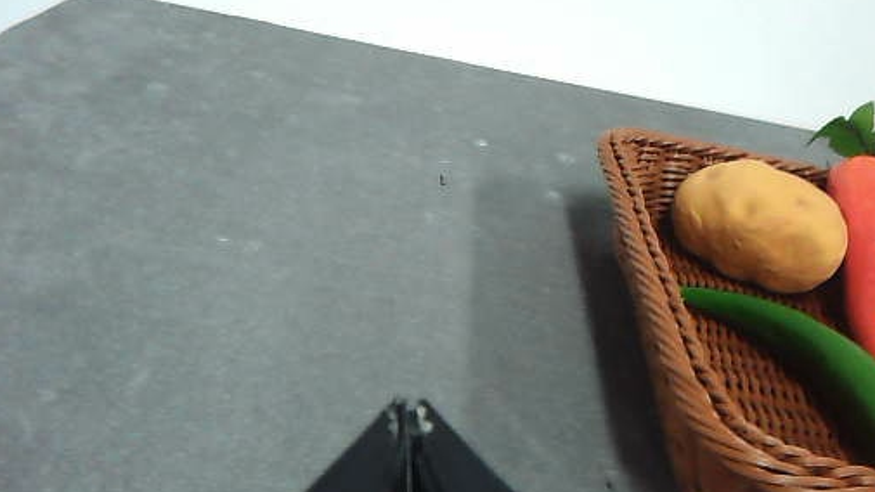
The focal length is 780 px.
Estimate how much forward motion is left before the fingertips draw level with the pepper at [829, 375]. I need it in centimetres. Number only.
18.9
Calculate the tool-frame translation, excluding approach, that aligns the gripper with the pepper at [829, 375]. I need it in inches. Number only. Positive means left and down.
(-7.1, 3.6)
